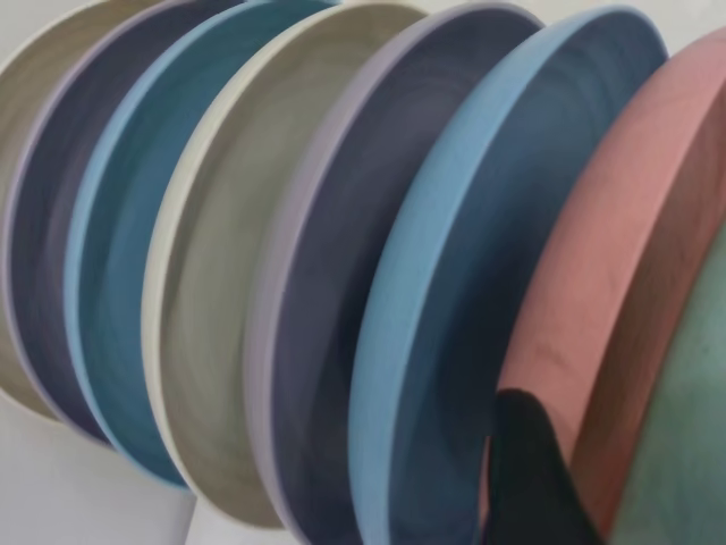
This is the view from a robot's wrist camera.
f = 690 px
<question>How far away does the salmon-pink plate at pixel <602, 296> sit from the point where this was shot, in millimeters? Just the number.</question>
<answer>129</answer>
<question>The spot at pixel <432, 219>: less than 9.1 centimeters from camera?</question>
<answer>No</answer>
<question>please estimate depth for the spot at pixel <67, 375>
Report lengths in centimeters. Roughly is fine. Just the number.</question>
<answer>24</answer>
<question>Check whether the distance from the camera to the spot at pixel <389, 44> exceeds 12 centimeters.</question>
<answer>Yes</answer>
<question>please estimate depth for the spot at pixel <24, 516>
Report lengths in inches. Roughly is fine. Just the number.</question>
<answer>13</answer>
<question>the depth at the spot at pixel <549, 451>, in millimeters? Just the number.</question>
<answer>104</answer>
